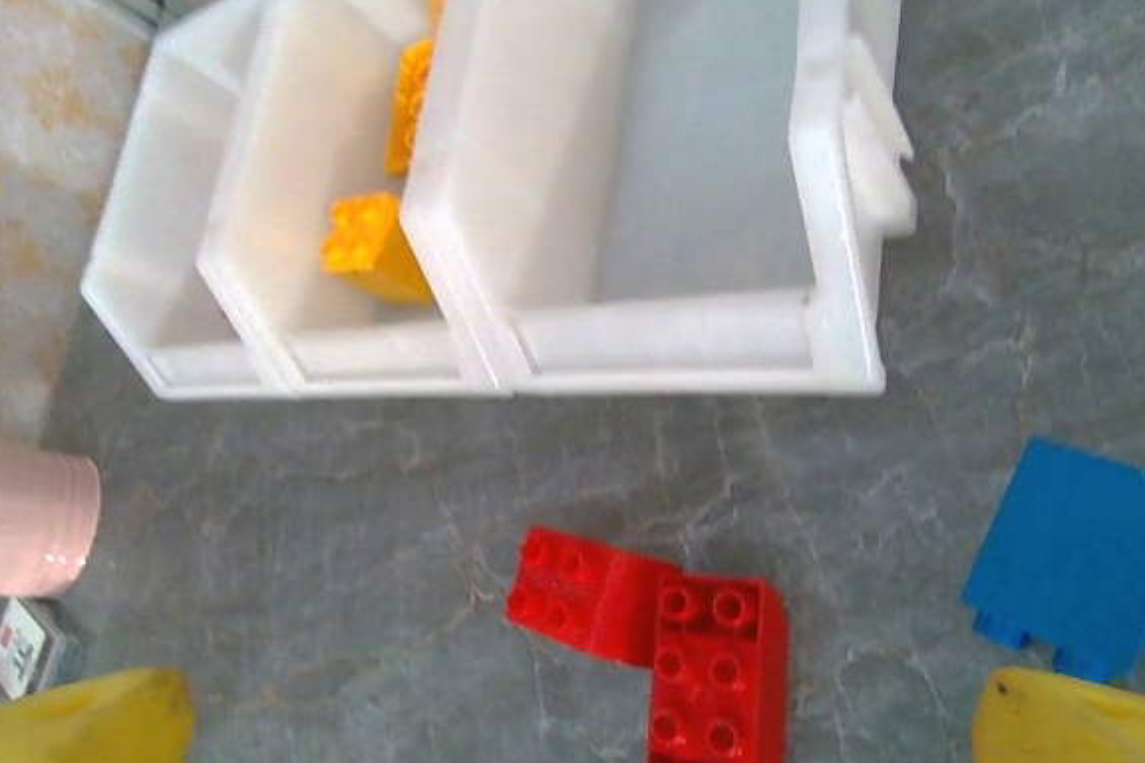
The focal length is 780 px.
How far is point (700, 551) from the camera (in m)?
0.236
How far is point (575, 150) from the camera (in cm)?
27.1
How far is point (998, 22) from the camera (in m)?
0.223
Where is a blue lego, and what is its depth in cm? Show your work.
Pixel: (1088, 541)
Edge pixels: (1045, 641), (1123, 464)
Span in pixels = √((1123 - 1045)² + (641 - 464)²) = 193 px
Actual span ≈ 3.8 cm
Distance from the camera = focal length × actual span / span in pixels = 780 × 3.8 / 193 = 15.4 cm
